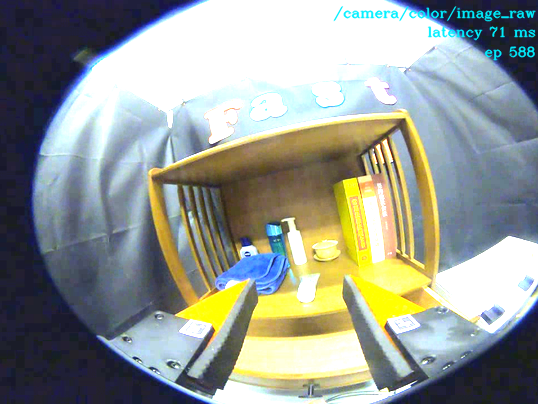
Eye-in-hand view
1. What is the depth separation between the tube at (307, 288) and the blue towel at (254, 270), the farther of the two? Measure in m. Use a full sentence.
In this image, the blue towel at (254, 270) is behind the tube at (307, 288) by roughly 0.108 metres.
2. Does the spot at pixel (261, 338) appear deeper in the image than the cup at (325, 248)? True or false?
false
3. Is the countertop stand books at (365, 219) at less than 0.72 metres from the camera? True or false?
true
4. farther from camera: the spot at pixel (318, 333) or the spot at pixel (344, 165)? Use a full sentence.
Seen from the camera, of the spot at pixel (318, 333) and the spot at pixel (344, 165) the further one is the spot at pixel (344, 165).
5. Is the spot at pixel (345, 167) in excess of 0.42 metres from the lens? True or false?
true
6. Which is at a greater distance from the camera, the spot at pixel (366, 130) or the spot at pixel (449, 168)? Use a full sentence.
Out of the spot at pixel (366, 130) and the spot at pixel (449, 168), the one further from the camera is the spot at pixel (449, 168).
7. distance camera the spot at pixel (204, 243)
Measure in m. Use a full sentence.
In camera coordinates, the spot at pixel (204, 243) has a depth of 0.526 metres.
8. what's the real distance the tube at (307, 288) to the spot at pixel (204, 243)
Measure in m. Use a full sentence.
The tube at (307, 288) and the spot at pixel (204, 243) are 0.339 metres apart.
